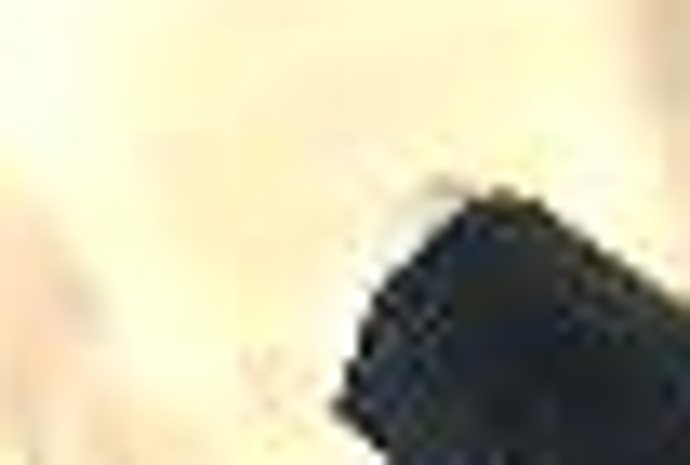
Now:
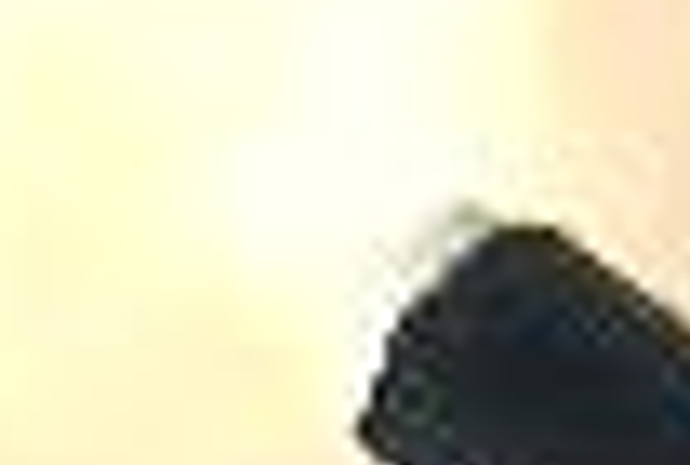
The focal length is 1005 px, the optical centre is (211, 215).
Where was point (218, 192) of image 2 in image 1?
out of view
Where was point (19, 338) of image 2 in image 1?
out of view
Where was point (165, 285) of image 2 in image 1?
out of view
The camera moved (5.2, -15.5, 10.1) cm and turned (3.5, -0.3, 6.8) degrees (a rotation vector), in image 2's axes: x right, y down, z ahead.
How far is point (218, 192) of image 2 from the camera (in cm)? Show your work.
In image 1: out of view, so can't triangulate
Depth ≈ 22.8 cm
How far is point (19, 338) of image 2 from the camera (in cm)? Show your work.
In image 1: out of view, so can't triangulate
Depth ≈ 28.4 cm
